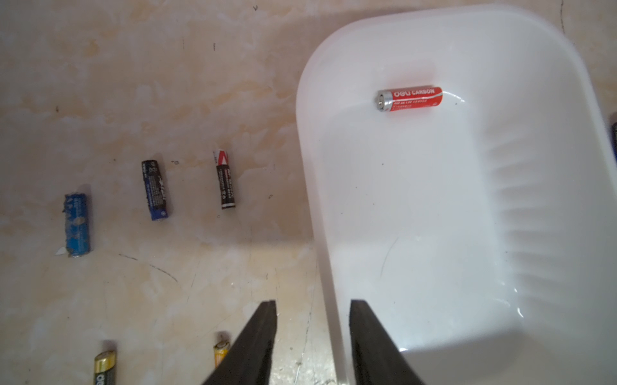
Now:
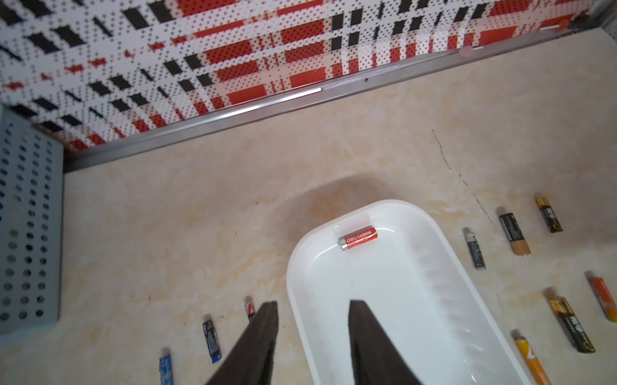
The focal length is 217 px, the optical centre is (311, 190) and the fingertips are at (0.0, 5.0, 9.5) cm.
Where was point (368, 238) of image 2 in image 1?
[426, 101]
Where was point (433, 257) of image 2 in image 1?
[523, 146]
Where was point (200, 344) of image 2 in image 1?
[136, 193]
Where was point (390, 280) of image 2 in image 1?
[441, 169]
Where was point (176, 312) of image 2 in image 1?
[102, 140]
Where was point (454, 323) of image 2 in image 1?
[515, 243]
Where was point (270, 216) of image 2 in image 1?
[274, 35]
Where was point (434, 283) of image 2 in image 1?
[506, 186]
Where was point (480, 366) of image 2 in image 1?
[536, 299]
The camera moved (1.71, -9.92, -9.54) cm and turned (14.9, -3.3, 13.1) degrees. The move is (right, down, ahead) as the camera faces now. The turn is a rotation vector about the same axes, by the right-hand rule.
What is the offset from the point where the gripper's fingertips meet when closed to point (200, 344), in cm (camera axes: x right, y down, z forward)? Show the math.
Same point in image 1: (136, 193)
Lens distortion: small, but non-square pixels can throw off triangulation
Depth by eye ≈ 26.0 cm
Right of the camera ≈ -13.3 cm
Down from the camera ≈ 17.4 cm
From the fingertips = (right, down, depth) - fingertips = (-13.3, 17.4, 26.0) - (0.0, 5.0, 9.5) = (-13.3, 12.4, 16.5) cm
If I closed now, would that point be between the fingertips? no
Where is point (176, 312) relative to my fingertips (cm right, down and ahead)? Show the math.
Same point in image 1: (102, 140)
Lens distortion: small, but non-square pixels can throw off triangulation
Depth by eye ≈ 27.4 cm
Right of the camera ≈ -17.1 cm
Down from the camera ≈ 14.5 cm
From the fingertips = (right, down, depth) - fingertips = (-17.1, 14.5, 27.4) - (0.0, 5.0, 9.5) = (-17.1, 9.5, 17.9) cm
If I closed now, would that point be between the fingertips? no
